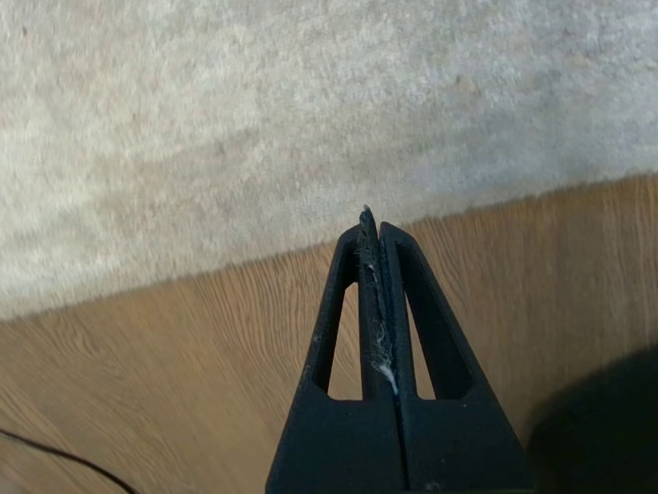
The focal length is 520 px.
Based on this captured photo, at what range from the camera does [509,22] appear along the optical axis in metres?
0.363

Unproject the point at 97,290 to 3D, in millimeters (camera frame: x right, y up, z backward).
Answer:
(-231, -44, -514)

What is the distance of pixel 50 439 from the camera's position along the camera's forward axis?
65.4 centimetres

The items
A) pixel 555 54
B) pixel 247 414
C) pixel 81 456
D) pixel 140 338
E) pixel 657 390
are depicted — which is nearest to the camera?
pixel 555 54

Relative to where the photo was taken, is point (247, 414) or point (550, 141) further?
point (247, 414)

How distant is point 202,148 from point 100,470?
505 mm

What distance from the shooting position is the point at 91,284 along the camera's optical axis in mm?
508

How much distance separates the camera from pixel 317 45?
14.82 inches

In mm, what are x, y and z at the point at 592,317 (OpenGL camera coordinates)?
(262, -70, -508)

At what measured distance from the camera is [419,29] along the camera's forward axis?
14.48 inches

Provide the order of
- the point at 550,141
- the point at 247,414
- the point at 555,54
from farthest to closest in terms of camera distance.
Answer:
the point at 247,414 > the point at 550,141 > the point at 555,54

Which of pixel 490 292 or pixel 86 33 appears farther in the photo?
pixel 490 292

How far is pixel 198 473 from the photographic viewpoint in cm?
67.2

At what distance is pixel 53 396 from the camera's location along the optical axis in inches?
24.02

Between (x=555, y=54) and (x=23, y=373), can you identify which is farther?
(x=23, y=373)

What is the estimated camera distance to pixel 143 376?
582 mm

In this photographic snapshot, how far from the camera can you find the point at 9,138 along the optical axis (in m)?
0.427

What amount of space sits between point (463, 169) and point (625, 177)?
0.130m

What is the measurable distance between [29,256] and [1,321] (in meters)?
0.110

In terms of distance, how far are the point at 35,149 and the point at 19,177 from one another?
0.035 m

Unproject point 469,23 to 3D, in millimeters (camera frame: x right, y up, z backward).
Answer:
(98, 155, -364)

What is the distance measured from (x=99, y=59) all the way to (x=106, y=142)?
0.066 meters

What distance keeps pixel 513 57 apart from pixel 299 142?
16.9cm
